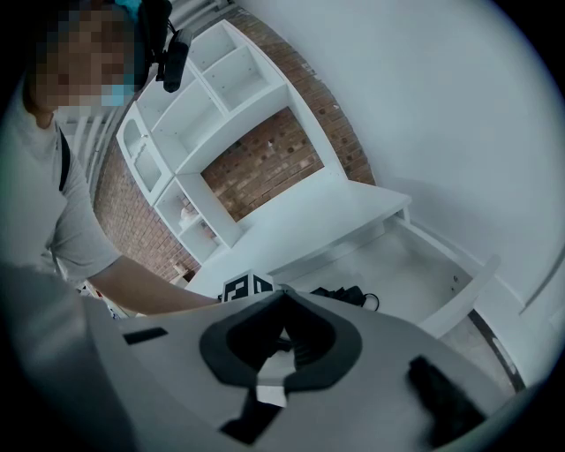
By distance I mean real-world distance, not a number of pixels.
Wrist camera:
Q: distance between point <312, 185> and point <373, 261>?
56.6 cm
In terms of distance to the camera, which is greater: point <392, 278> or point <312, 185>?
point <312, 185>
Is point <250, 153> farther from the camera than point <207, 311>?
yep
